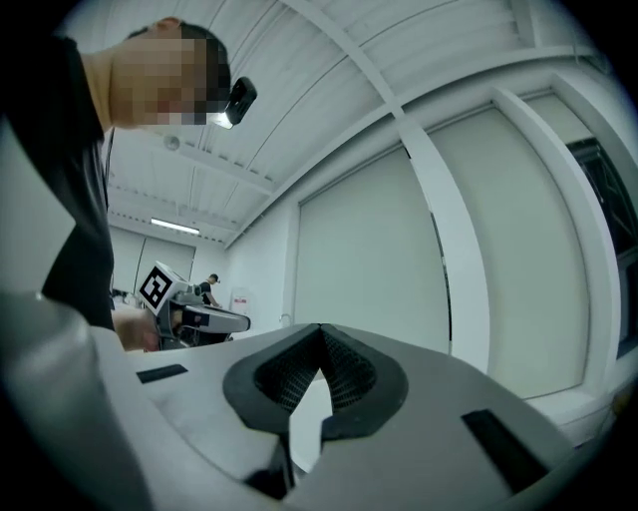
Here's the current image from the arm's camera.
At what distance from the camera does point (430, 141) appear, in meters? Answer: 0.865 m.
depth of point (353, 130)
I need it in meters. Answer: 1.234 m.
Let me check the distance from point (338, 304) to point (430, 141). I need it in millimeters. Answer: 1611 mm.
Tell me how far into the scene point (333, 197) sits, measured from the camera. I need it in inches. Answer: 68.7 in.
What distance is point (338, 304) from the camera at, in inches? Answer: 53.5 in.
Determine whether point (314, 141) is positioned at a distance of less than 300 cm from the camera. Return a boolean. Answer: True
